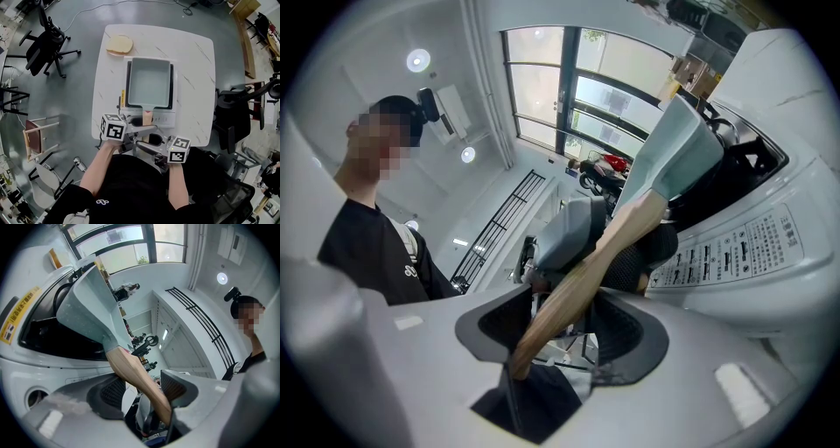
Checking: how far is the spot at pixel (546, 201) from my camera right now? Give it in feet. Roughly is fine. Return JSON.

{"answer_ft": 16}

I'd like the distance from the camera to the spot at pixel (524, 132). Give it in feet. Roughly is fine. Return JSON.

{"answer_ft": 13}

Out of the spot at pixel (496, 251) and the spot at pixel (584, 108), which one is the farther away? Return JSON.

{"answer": "spot at pixel (496, 251)"}

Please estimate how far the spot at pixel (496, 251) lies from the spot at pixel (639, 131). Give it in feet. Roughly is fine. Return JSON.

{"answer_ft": 17}

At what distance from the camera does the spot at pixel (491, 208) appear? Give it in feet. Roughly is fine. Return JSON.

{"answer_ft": 16}

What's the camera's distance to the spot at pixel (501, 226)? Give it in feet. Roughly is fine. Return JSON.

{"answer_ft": 14}

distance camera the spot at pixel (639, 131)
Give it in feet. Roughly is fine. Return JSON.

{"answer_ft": 7}

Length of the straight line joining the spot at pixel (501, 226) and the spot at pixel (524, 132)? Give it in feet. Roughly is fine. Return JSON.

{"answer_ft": 11}

